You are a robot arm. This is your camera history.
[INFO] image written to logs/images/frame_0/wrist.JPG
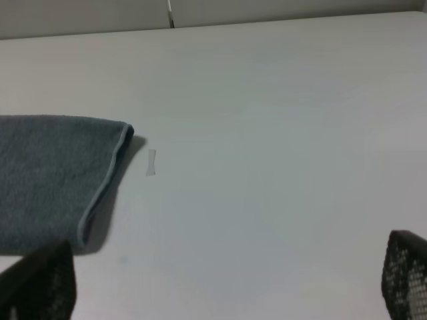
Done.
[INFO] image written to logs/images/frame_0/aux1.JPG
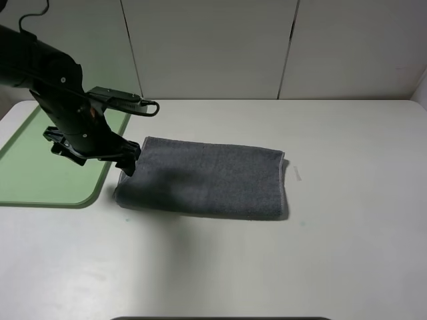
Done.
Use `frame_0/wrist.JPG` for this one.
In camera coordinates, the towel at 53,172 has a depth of 462 millimeters.
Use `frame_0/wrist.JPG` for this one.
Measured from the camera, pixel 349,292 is 363 millimeters away.
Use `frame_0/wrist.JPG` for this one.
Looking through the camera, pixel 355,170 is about 458 millimeters away.
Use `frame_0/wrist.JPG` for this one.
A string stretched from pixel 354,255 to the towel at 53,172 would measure 332 millimeters.
